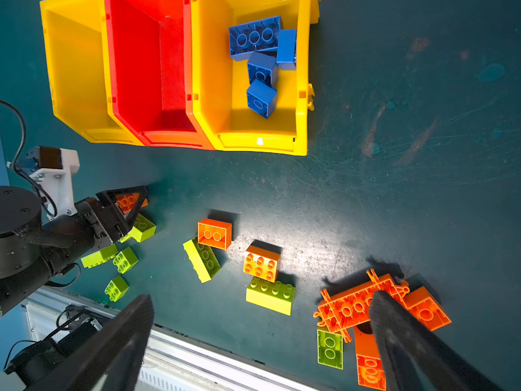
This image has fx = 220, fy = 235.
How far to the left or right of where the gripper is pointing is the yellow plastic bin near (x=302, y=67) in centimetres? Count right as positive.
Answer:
+4.7
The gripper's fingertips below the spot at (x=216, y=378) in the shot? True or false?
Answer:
False.
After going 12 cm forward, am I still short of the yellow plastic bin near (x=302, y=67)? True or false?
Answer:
True.
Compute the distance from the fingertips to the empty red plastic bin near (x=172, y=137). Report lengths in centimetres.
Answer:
25.2
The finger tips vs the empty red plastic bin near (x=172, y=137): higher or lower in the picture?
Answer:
Lower.
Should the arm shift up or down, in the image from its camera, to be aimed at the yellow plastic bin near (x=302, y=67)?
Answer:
up
